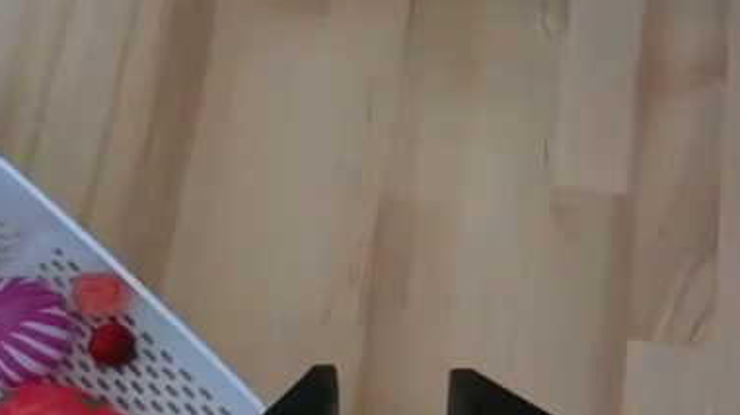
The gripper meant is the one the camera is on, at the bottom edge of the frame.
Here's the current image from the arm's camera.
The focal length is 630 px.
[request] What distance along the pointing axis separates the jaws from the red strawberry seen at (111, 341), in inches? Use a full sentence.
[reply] Projected onto the approach axis, the distance from the fingertips to the red strawberry seen at (111, 341) comes to 7.5 inches.
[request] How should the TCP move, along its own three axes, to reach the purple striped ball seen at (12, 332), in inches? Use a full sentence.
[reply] The gripper should go 6.3 inches left, 2.4 inches down and 6.7 inches forward.
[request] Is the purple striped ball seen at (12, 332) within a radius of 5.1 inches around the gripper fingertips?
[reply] No.
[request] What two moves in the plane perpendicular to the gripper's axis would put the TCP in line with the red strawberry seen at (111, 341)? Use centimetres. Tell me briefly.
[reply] Move 12.2 centimetres left and 7.5 centimetres down.
